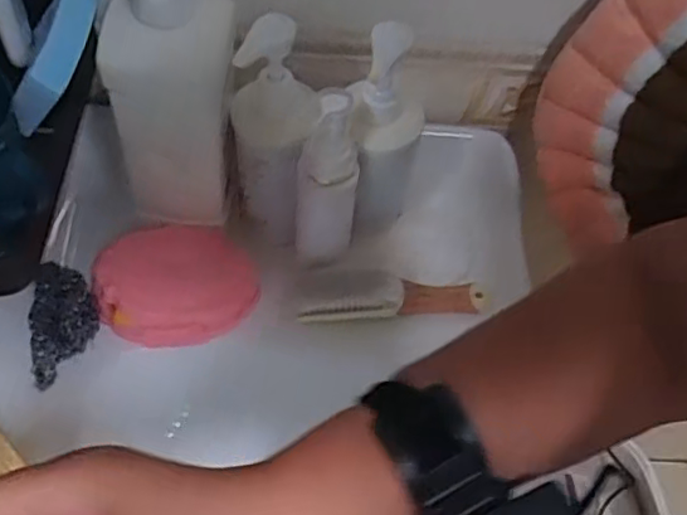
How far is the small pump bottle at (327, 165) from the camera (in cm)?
52.2
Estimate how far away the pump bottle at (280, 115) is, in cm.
52.7
